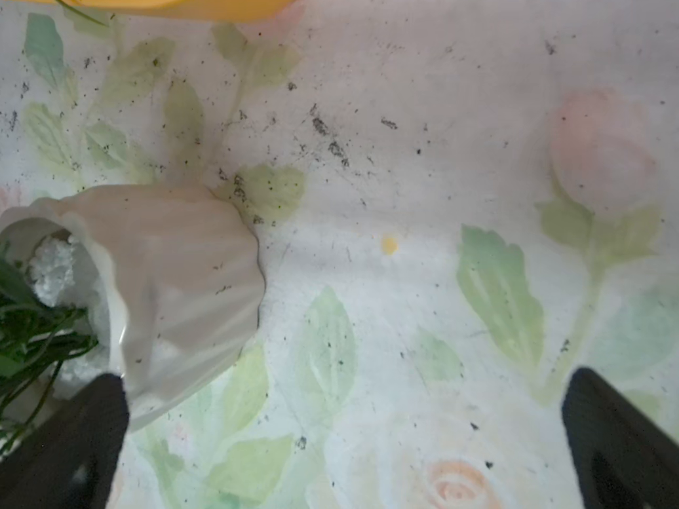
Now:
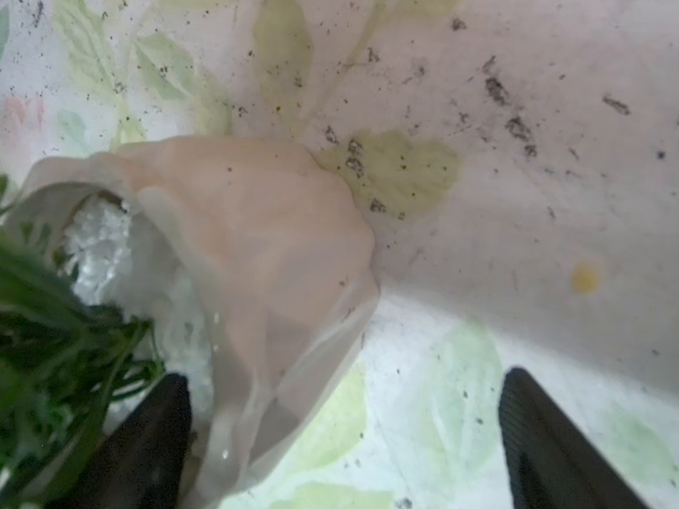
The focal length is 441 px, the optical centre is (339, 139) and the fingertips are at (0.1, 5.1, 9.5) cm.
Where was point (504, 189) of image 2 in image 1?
[334, 192]
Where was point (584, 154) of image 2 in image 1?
[376, 159]
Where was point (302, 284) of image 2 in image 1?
[175, 264]
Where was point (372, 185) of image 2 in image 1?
[253, 205]
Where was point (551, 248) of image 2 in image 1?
[366, 226]
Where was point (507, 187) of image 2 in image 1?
[335, 190]
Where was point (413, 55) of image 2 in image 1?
[267, 110]
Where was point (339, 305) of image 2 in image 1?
[213, 282]
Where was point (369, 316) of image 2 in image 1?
[256, 299]
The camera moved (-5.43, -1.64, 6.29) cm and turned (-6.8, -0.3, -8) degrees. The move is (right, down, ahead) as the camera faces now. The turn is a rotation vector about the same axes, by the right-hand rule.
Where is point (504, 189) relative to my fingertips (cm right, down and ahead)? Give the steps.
Same point in image 1: (334, 192)
Lens distortion: small
With the camera's turn undone = (334, 192) rotated by (6.8, 0.3, 8) degrees = (333, 139)
Disparity in x = 333 - 504 = -171 px
Pixels from centre = 333 - 339 = -6 px
Depth = (focal length · move right - pixels from centre · move ahead) / disparity = (441 · (-5.43) - (-6) · 6.29) / (-171) = (-2394.63 - (-37.74)) / (-171) = -2356.89 / (-171) = 13.8 cm
Right of the camera = (x - centre x) · depth / focal length = (504 - 339) · 13.8 / 441 = 5.2 cm
Down from the camera = (y - centre y) · depth / focal length = (189 - 139) · 13.8 / 441 = 1.6 cm
From the fingertips = (right, down, depth) - fingertips = (5.2, 1.6, 13.8) - (0.1, 5.1, 9.5) = (5.1, -3.5, 4.3) cm
Between the fingers? no
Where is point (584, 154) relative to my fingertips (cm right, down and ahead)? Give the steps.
Same point in image 1: (376, 159)
Lens distortion: small
With the camera's turn undone = (376, 159) rotated by (6.8, 0.3, 8) degrees = (379, 112)
Disparity in x = 379 - 584 = -205 px
Pixels from centre = 379 - 339 = 40 px
Depth = (focal length · move right - pixels from centre · move ahead) / disparity = (441 · (-5.43) - 40 · 6.29) / (-205) = (-2394.63 - 251.6) / (-205) = -2646.23 / (-205) = 12.9 cm
Right of the camera = (x - centre x) · depth / focal length = (584 - 339) · 12.9 / 441 = 7.2 cm
Down from the camera = (y - centre y) · depth / focal length = (154 - 139) · 12.9 / 441 = 0.4 cm
From the fingertips = (right, down, depth) - fingertips = (7.2, 0.4, 12.9) - (0.1, 5.1, 9.5) = (7.1, -4.7, 3.4) cm
Between the fingers? no
